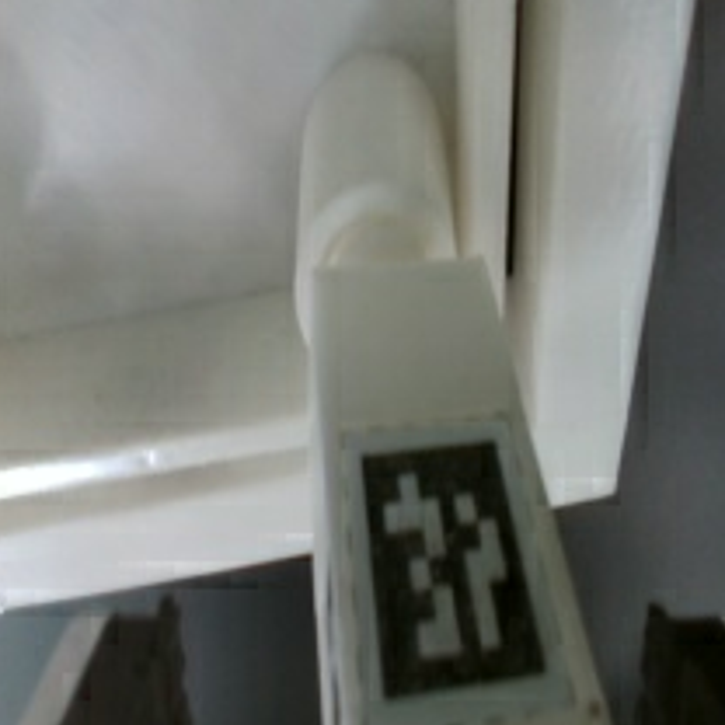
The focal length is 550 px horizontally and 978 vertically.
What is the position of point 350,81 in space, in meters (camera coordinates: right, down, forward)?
(-0.003, -0.033, 0.116)

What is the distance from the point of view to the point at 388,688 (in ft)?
0.217

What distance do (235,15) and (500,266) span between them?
6.2 cm

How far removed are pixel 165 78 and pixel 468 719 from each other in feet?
0.319

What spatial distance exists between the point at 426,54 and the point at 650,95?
0.146ft

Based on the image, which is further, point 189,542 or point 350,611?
point 189,542

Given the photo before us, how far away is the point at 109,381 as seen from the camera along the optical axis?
5.68 inches

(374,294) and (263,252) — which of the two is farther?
(263,252)

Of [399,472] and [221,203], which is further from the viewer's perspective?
[221,203]

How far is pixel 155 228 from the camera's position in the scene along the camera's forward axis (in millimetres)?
138

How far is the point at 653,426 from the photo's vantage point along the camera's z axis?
17.8cm

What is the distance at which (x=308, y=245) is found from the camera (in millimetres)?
110

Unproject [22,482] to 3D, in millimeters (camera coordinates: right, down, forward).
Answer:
(-85, 17, 140)

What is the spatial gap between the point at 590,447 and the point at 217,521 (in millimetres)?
95

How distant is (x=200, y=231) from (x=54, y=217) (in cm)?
3.4

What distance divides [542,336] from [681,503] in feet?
0.374

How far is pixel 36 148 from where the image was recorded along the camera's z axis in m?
0.127

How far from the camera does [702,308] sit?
15.5 cm

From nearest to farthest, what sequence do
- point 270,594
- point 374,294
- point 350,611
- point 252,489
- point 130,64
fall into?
point 350,611 → point 374,294 → point 130,64 → point 252,489 → point 270,594

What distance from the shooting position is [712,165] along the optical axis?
133 mm

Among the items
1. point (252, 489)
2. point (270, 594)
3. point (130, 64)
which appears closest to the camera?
point (130, 64)

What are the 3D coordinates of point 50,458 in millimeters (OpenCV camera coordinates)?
(-77, 13, 139)

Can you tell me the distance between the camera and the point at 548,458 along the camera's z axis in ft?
0.446
